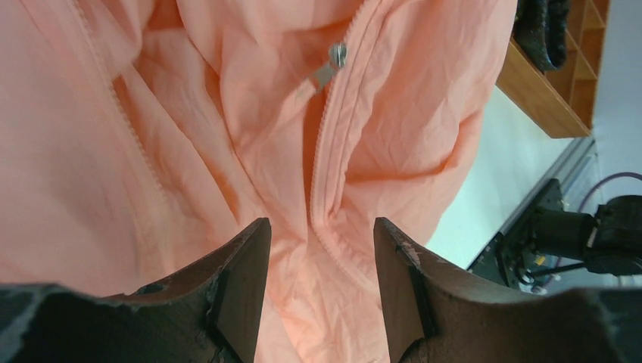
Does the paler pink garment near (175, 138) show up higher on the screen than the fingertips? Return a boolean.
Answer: True.
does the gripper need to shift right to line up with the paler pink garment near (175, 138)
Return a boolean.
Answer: false
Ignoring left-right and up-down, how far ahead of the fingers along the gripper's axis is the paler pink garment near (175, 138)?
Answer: Moving straight along its axis, the tool tip reaches the level of the paler pink garment near (175, 138) after 1.5 inches.
